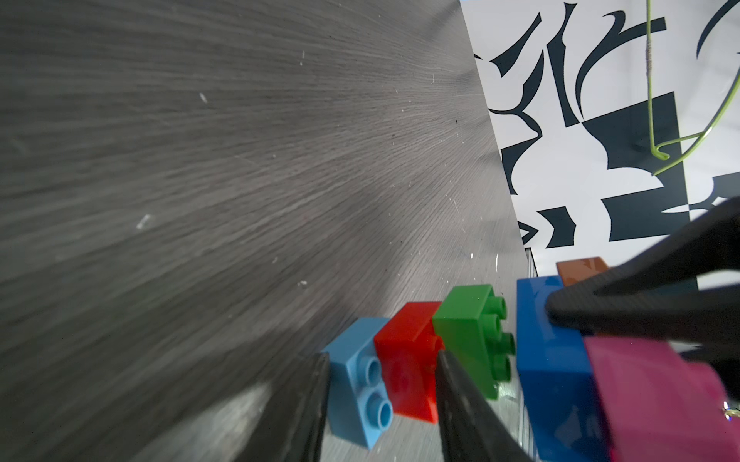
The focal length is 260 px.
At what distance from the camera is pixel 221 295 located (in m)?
0.075

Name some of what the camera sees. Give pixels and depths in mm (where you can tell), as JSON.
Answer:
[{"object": "dark blue bar", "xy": [549, 359]}, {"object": "pink brick", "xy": [656, 392], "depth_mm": 55}, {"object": "orange brick", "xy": [580, 269], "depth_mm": 110}]

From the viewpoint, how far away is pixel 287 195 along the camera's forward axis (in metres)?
0.099

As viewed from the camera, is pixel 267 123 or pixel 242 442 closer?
pixel 242 442

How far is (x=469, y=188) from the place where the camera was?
1.122ft

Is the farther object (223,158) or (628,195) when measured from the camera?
(628,195)

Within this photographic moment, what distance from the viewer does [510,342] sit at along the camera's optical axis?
0.093 meters

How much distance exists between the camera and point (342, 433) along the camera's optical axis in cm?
9.1

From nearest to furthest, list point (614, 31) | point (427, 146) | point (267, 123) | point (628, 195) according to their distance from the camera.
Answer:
point (267, 123)
point (427, 146)
point (614, 31)
point (628, 195)

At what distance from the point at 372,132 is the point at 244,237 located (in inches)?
4.04

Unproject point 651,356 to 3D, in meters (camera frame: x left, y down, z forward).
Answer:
(-0.068, 0.030, 0.063)

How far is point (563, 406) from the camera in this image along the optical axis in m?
0.067

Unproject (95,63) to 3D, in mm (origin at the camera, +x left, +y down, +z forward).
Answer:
(66, -36, 61)

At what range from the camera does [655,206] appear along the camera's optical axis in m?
0.501

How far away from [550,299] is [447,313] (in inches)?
1.35

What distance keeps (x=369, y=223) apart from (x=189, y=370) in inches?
3.67

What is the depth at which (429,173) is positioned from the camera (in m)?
0.224

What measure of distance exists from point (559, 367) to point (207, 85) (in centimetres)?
12.6
